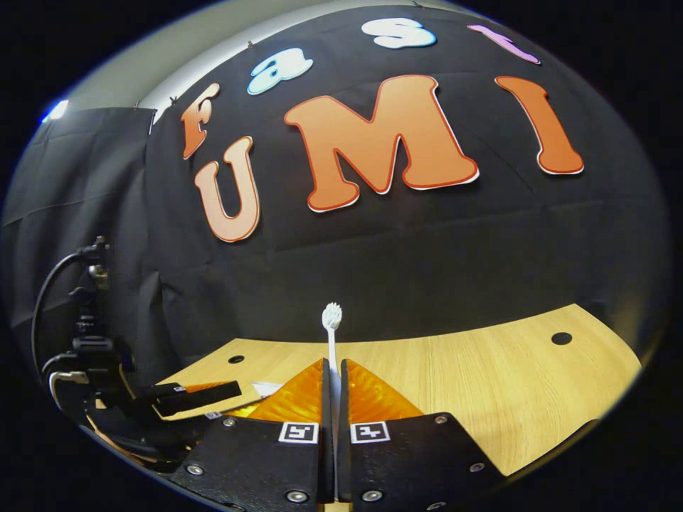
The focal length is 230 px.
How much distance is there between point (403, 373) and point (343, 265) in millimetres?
272

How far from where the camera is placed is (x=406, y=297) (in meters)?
0.444

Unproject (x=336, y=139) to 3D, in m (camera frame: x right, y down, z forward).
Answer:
(-0.008, -0.274, 0.414)

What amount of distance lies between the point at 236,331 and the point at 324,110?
0.754 metres

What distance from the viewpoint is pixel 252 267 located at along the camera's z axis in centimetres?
56.4

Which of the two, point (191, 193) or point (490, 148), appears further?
point (191, 193)

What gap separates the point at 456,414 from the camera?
210 millimetres

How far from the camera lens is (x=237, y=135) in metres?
0.497

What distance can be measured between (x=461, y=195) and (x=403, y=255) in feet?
0.570

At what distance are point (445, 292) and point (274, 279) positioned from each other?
1.301 feet

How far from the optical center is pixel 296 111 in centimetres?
42.5

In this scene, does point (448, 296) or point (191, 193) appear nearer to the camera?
point (448, 296)

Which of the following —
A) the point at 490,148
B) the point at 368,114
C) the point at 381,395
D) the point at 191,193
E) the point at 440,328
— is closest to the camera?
the point at 381,395

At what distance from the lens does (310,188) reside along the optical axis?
46.2 cm

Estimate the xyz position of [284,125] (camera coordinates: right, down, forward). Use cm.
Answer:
(-13.1, -35.3, 44.7)

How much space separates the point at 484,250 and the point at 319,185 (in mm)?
357

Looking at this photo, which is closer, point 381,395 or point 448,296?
point 381,395

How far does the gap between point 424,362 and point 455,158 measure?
433 millimetres

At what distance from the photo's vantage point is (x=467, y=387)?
25.8cm

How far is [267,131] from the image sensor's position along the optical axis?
0.465 m

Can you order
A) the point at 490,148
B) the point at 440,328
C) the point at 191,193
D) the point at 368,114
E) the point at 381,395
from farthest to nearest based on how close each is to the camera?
the point at 191,193 → the point at 440,328 → the point at 368,114 → the point at 490,148 → the point at 381,395

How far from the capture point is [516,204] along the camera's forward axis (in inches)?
12.76

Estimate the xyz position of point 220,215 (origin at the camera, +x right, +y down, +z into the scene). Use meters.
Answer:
(-0.338, -0.134, 0.571)
